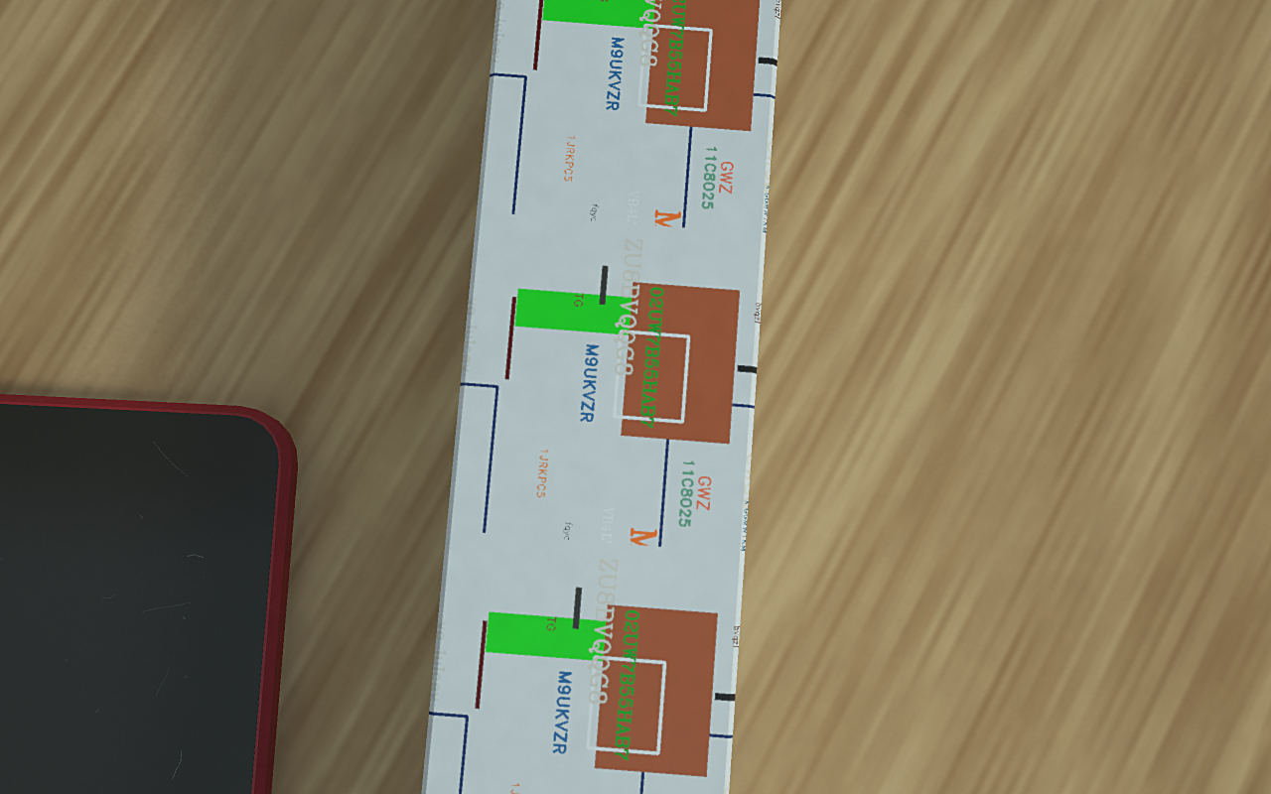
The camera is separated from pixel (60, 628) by 0.24 m.
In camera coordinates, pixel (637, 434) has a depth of 0.21 m.
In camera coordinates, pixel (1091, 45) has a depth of 0.27 m.
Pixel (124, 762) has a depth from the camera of 0.24 m.
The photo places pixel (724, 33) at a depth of 0.22 m.
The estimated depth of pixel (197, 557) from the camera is 0.24 m.
